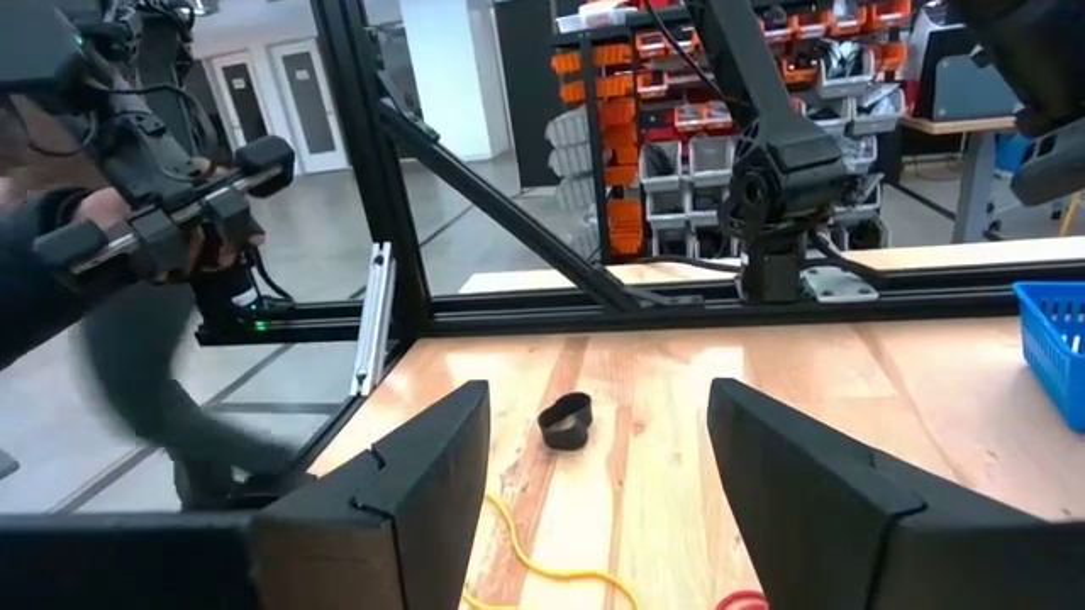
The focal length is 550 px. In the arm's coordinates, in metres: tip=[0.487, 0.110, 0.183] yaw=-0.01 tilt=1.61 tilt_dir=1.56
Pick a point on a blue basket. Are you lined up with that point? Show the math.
Blue basket: pixel (1053, 299)
Where the gripper would land if it went straight down: below the picture
Error right in the picture ≈ 0.332 m
Error up in the picture ≈ 0.266 m
Picture right, in the arm's axes = (cos(yaw), sin(yaw)) = (cos(-0.01), sin(-0.01)) = (1.000, -0.010)
Picture up, in the arm's axes = (-sin(yaw), cos(yaw)) = (0.010, 1.000)
Move = error right · picture right + error up · picture up = 0.332 · (1.000, -0.010) + 0.266 · (0.010, 1.000) = (0.335, 0.263) m
Target = tip + move = (0.487, 0.110) + (0.335, 0.263) = (0.822, 0.373) m
Length of the move = √(0.335² + 0.263²) = 0.426 m
Lined up (within 0.02 m)? 0.426 ≥ 0.02, so no
